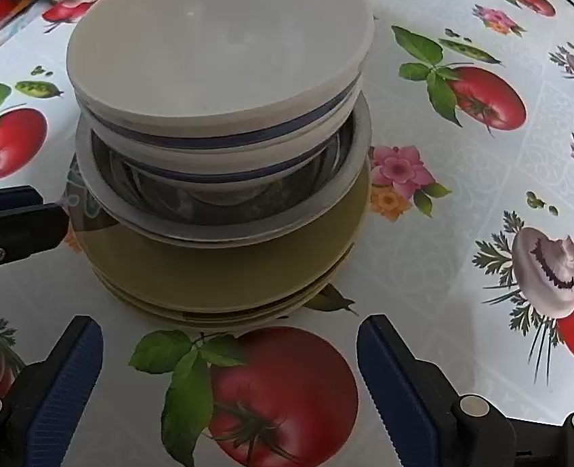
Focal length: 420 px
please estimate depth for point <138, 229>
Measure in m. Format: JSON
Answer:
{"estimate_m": 0.146}
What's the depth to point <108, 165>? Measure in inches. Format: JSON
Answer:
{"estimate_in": 6.3}
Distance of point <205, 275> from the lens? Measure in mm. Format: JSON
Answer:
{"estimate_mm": 165}
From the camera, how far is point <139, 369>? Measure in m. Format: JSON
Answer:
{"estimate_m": 0.176}
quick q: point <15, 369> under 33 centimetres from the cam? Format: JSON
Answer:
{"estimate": true}
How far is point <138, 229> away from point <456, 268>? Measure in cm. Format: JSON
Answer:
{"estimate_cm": 15.9}
